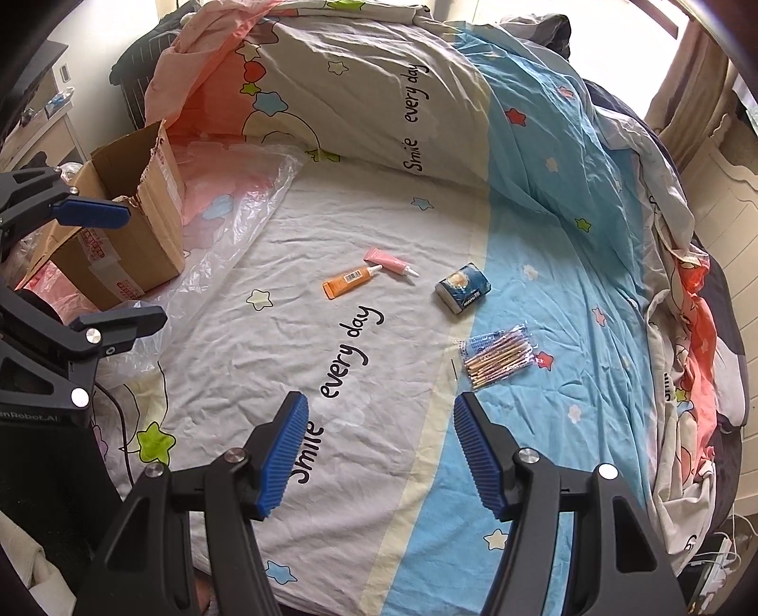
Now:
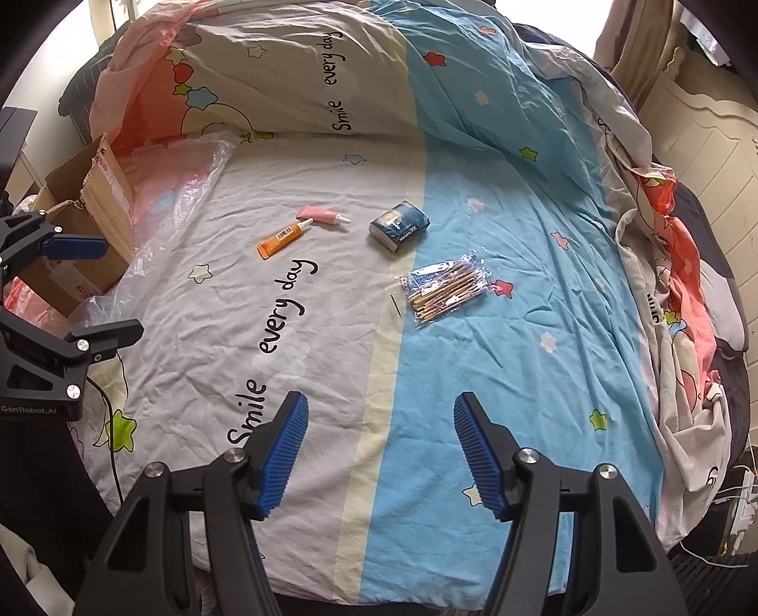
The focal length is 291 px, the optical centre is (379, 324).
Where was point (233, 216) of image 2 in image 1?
[298, 244]
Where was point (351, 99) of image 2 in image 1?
[428, 141]
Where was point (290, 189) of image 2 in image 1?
[358, 225]
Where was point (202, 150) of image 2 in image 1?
[266, 160]
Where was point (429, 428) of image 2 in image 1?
[466, 482]
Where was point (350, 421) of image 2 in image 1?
[399, 470]
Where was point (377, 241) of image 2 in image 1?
[441, 300]
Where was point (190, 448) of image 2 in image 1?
hidden
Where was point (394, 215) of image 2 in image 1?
[461, 277]
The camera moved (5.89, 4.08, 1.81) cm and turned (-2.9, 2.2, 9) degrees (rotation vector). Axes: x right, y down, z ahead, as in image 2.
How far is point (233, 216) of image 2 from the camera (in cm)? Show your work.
Match in image 1: (298, 244)
Lens distortion: too large to triangulate
Estimated depth ≈ 34.2 cm
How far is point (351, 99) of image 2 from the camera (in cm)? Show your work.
Match in image 1: (428, 141)
Lens distortion: too large to triangulate
Estimated depth ≈ 35.6 cm
